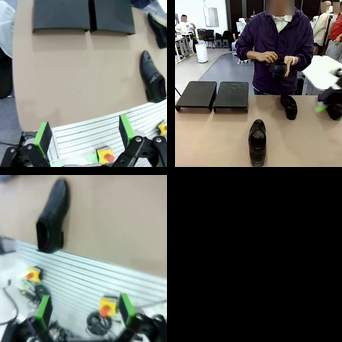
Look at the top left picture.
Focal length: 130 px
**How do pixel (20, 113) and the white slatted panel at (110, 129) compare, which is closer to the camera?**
I'd say pixel (20, 113).

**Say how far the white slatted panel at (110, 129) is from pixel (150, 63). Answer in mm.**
Around 409 mm.

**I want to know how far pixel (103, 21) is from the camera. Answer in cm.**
Maybe 47.8 cm.

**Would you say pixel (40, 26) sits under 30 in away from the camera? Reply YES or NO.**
YES.

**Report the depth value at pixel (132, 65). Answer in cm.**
Approximately 58.3 cm.

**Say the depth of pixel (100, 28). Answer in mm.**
475 mm from the camera.

